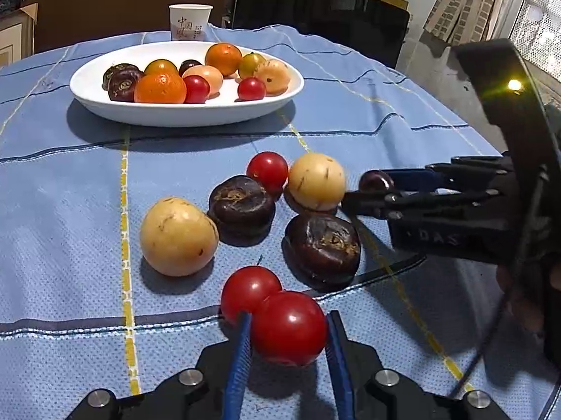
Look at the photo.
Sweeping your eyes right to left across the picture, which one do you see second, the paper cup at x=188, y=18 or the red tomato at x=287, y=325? the paper cup
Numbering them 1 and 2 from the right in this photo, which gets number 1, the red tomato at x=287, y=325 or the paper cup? the red tomato
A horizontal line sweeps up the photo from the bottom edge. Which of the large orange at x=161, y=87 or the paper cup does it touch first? the large orange
